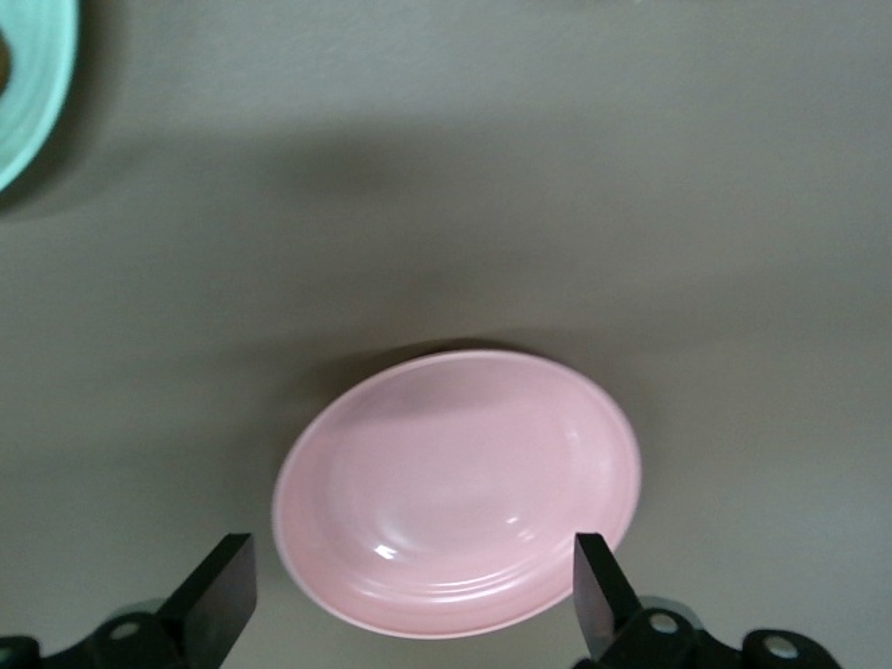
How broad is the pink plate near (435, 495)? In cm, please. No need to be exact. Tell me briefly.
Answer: 20 cm or so.
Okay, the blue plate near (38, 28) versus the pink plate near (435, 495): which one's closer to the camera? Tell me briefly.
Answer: The blue plate is closest.
